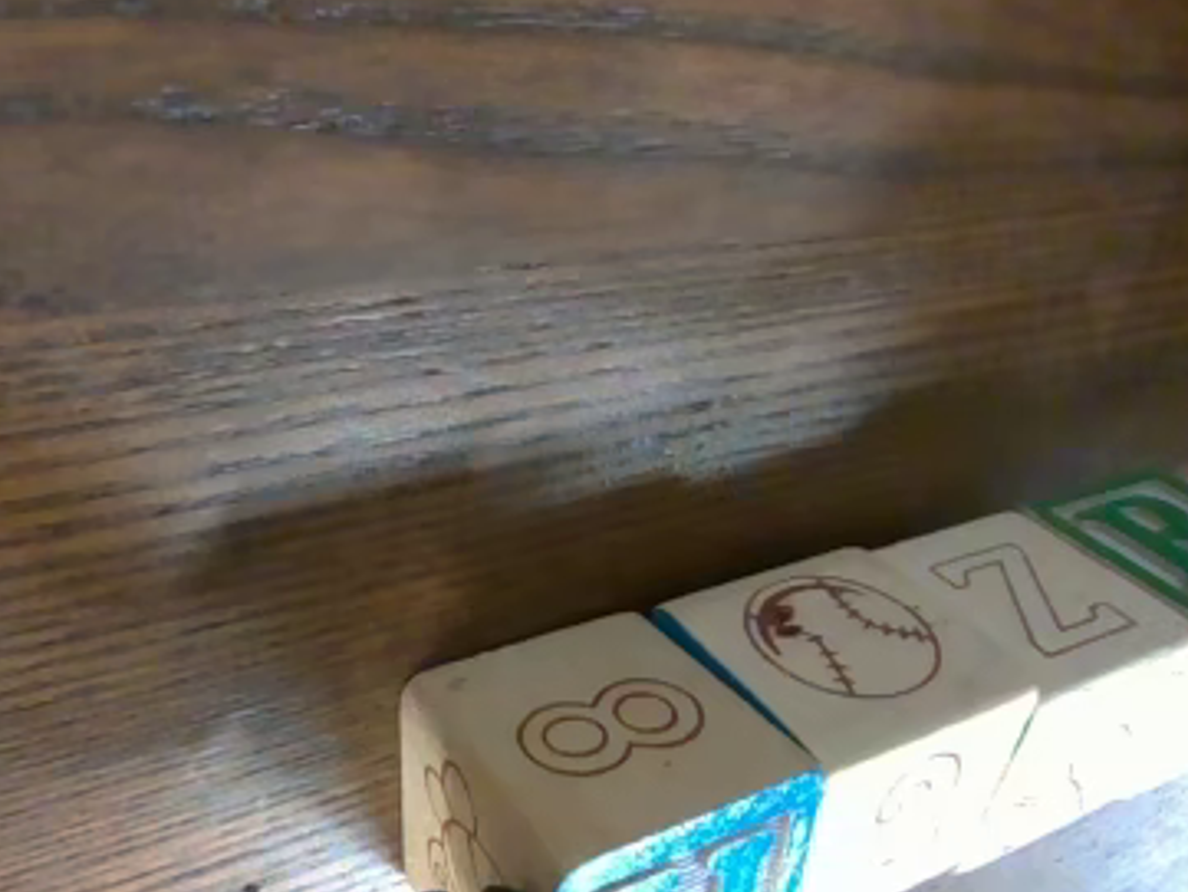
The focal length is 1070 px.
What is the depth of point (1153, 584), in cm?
13.2
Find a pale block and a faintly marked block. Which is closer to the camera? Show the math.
Pale block: at (1090, 636), depth ≈ 12.2 cm
Faintly marked block: at (610, 791), depth ≈ 9.6 cm
Comparison: 9.6 < 12.2
Answer: faintly marked block
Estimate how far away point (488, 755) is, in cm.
10.0
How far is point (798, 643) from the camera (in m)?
0.115
